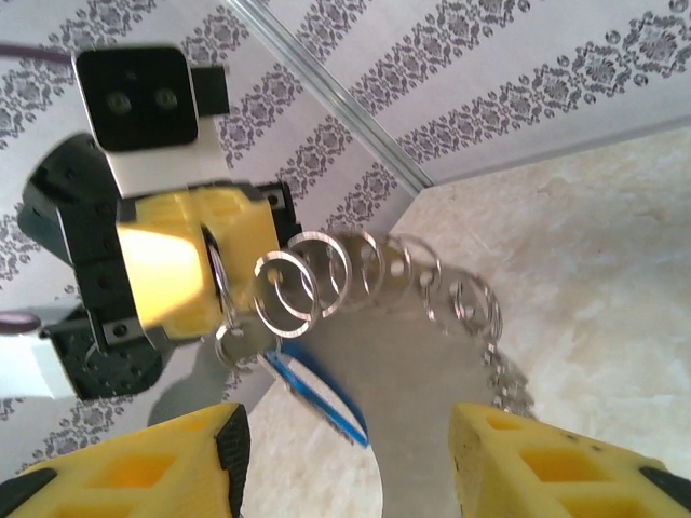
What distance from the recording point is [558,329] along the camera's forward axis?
35.8 cm

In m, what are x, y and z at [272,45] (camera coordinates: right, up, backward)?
(-0.137, 0.409, -0.792)

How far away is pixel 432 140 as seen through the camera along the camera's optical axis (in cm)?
77.0

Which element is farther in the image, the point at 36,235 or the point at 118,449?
the point at 36,235

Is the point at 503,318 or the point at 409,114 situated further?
the point at 409,114

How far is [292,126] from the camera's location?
32.11 inches

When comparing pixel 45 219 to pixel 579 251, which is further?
pixel 579 251

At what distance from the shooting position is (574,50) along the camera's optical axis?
18.00 inches

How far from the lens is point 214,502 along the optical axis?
0.242 ft

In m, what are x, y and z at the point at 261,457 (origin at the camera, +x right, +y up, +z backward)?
(-0.121, -0.278, -0.608)

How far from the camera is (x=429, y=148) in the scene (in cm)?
79.7

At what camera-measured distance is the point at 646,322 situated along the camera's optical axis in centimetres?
30.2

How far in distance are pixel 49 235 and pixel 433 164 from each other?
700mm

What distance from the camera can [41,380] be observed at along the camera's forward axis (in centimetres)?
27.5

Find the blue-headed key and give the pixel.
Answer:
(321, 398)

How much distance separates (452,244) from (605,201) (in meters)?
0.216

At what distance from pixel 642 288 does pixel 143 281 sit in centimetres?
34.8

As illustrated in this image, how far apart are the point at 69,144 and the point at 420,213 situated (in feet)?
2.032
